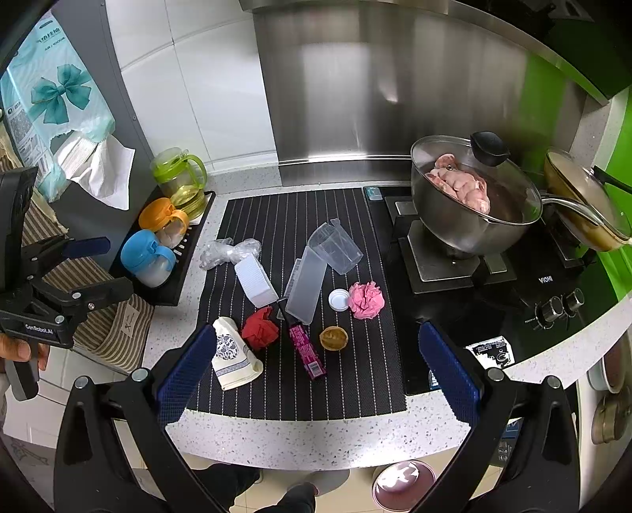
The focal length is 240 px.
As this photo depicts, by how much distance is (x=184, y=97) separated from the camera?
35.5 cm

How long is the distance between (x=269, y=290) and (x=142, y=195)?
1.221ft

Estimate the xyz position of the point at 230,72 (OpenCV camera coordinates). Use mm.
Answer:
(-155, -335, 332)

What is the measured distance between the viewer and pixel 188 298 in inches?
14.87

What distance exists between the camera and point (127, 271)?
360 millimetres

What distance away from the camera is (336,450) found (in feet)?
0.753

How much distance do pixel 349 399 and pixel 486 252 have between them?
27.3 centimetres

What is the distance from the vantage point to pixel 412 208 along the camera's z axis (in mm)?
451

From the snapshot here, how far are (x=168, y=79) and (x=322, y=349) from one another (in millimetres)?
558

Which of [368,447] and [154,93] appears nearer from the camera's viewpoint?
[368,447]

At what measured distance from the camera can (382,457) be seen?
217 millimetres

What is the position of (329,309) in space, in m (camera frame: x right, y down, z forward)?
(0.020, 0.078, 0.351)

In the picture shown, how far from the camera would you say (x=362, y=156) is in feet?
1.610

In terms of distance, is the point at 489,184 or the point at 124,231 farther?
the point at 124,231

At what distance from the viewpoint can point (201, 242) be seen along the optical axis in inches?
18.04

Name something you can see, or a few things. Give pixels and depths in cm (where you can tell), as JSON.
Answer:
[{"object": "tissue pack", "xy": [51, 102]}, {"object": "clear tray", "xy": [306, 284]}, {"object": "magenta wrapper", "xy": [306, 351], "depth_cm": 29.1}, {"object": "white cap", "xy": [339, 299], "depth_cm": 34.8}, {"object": "bin", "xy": [403, 485]}, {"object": "brown cap", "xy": [334, 338], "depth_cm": 31.1}]

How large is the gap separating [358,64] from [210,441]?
0.641 m

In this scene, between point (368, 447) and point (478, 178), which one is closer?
point (368, 447)
